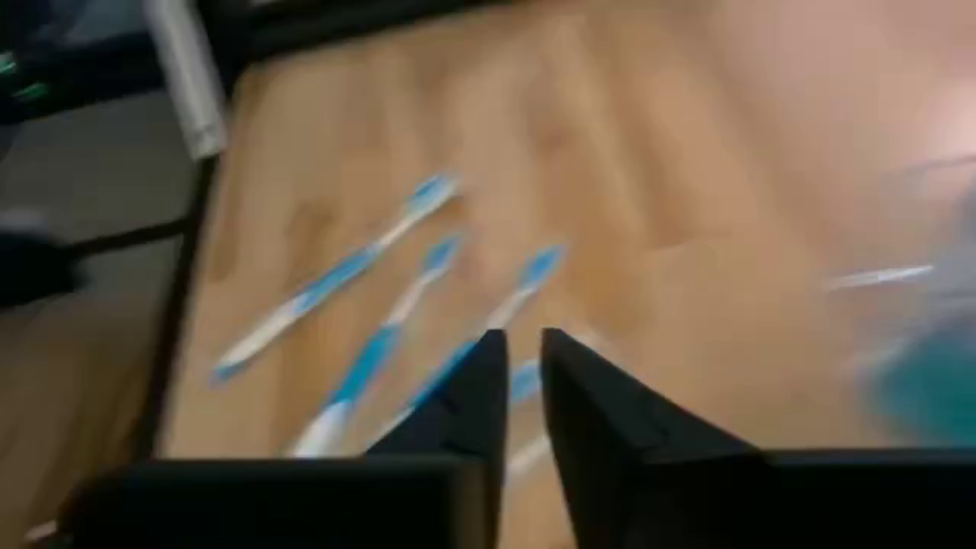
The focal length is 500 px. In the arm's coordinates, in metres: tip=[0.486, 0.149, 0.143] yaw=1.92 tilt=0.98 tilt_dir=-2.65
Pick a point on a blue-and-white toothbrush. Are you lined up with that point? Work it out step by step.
Blue-and-white toothbrush: pixel (543, 264)
Spot straight below the gripper: (572, 487)
Gap right in the image ≈ -0.006 m
Gap up in the image ≈ 0.119 m
Image right, in the arm's axes = (cos(yaw), sin(yaw)) = (cos(1.92), sin(1.92)) = (-0.342, 0.940)
Image up, in the arm's axes = (-sin(yaw), cos(yaw)) = (-0.940, -0.342)
Move = gap right * image right + gap up * image up = -0.006 * (-0.342, 0.940) + 0.119 * (-0.940, -0.342) = (-0.110, -0.046) m
Goal = tip + move = (0.486, 0.149) + (-0.110, -0.046) = (0.376, 0.103) m
Length of the move = sqrt((-0.110)^2 + (-0.046)^2) = 0.119 m
Lined up (within 0.02 m)? 0.119 >= 0.02, so no
